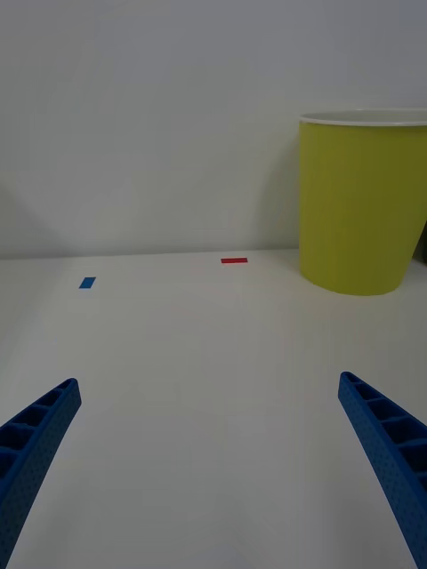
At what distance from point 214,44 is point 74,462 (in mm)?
550

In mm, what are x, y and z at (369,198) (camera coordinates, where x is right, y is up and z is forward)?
(187, 104, 413)

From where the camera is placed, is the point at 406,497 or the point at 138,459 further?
the point at 138,459

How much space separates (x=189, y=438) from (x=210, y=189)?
42.8cm

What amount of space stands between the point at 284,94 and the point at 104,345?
45.1cm

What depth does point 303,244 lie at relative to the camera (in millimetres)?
527

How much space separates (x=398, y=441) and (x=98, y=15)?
0.604m

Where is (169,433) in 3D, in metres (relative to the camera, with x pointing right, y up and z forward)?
(-0.037, -0.128, 0.303)

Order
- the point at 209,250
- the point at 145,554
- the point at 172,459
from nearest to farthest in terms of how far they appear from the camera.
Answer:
the point at 145,554 → the point at 172,459 → the point at 209,250

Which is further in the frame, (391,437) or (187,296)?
(187,296)

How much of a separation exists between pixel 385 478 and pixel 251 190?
1.801 feet

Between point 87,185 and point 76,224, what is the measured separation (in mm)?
77

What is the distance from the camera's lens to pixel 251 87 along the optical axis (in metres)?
0.526

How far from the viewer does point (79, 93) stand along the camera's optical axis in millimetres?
526

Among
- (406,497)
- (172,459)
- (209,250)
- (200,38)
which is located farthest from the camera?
(209,250)

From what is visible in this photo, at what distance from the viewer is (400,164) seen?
0.386 metres

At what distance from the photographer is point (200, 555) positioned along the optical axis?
0.738 ft

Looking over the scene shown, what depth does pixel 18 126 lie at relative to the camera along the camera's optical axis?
1.794 ft

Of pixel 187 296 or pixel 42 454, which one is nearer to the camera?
pixel 42 454

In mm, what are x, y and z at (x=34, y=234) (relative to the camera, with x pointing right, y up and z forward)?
(-324, 95, 634)

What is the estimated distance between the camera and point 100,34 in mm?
492

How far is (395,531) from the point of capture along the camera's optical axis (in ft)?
0.757

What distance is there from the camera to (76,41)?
1.624ft
